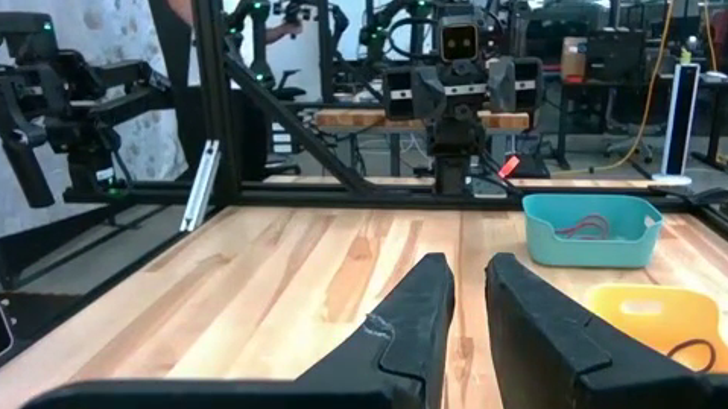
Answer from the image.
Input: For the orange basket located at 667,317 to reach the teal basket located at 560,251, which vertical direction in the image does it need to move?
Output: up
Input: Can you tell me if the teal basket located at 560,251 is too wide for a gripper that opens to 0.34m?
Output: no
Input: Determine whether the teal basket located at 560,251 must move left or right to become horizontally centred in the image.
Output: left
